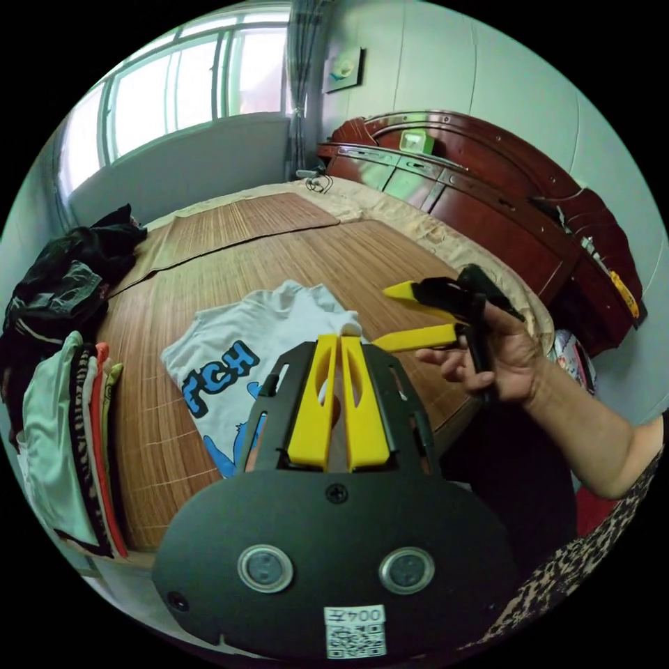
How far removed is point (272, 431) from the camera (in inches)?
2.64

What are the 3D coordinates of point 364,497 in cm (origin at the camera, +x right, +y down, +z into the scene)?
(0.8, 4.4, 4.4)

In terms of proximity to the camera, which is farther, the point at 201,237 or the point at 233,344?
the point at 201,237

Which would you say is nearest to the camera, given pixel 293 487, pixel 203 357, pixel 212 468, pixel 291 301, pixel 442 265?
pixel 293 487

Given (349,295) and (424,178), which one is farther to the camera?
(424,178)

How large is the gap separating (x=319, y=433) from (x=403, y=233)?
98.2 centimetres

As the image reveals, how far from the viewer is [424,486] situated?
0.046 meters

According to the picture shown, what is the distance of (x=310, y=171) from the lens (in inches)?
58.81

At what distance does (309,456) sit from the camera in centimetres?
6.0

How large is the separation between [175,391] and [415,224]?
1.104 meters

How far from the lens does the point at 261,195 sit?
1108 mm

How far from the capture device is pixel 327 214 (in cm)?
89.0

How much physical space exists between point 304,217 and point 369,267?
1.644 ft

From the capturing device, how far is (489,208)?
596 mm

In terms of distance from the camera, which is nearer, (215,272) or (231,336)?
(231,336)

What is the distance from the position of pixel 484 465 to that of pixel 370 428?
42.7 centimetres

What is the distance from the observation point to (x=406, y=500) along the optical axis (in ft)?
0.141

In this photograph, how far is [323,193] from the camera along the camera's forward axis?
1154 mm

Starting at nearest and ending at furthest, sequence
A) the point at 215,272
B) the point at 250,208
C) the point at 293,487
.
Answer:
the point at 293,487
the point at 215,272
the point at 250,208

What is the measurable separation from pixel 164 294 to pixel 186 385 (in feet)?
1.333

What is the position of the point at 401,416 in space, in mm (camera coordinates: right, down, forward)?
(26, 31, 74)

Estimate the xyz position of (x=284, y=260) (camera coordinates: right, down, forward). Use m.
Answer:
(-0.172, -0.264, 0.607)

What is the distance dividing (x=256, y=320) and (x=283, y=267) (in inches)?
9.63
